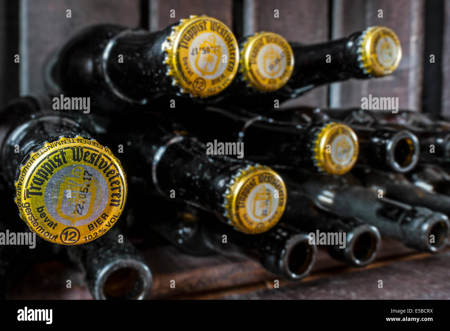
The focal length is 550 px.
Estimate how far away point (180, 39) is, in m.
0.212
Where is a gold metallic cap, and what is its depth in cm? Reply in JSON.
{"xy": [71, 191], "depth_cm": 17.5}
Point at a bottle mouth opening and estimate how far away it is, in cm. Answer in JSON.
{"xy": [124, 281], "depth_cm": 25.0}
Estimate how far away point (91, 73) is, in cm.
28.0
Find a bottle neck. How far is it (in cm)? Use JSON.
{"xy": [258, 138], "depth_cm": 32.0}
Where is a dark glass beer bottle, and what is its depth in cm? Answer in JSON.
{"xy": [146, 63], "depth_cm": 23.0}
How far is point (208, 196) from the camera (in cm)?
23.1
